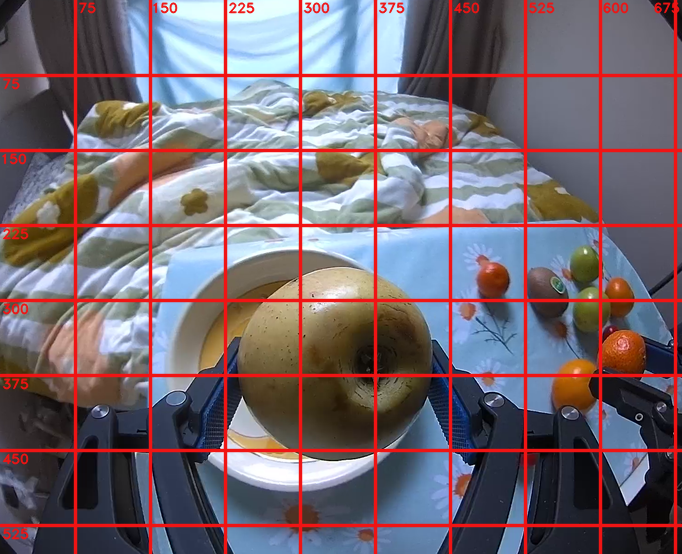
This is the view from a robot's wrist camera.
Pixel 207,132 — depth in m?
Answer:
0.655
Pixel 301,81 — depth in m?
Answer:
1.143
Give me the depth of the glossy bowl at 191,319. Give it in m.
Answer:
0.216
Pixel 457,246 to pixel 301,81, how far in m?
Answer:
1.277
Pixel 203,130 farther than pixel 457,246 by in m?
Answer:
0.323
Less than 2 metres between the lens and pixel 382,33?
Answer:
Yes.
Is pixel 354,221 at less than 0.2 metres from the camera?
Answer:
No.
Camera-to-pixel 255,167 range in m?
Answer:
0.616
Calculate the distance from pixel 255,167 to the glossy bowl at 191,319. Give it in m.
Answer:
0.501
